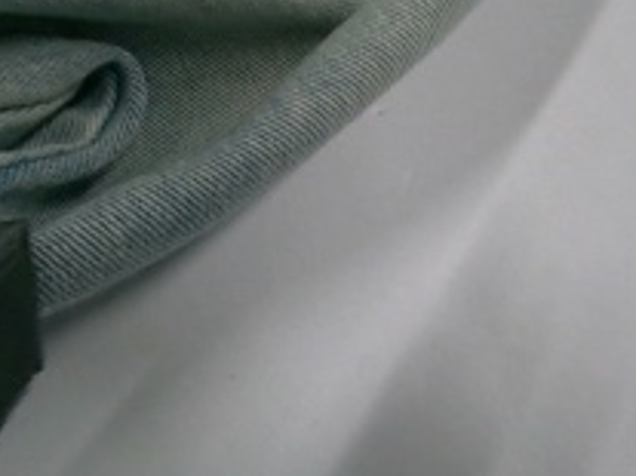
Input: At what distance from the camera does the surface at (554,204) appear?
Output: approx. 16.1 centimetres
Input: What's the depth to the surface at (38,32)?
Output: approx. 11.3 centimetres
Input: What is the true 3D distance from the surface at (38,32) to the surface at (573,145)?
Output: approx. 12.8 centimetres
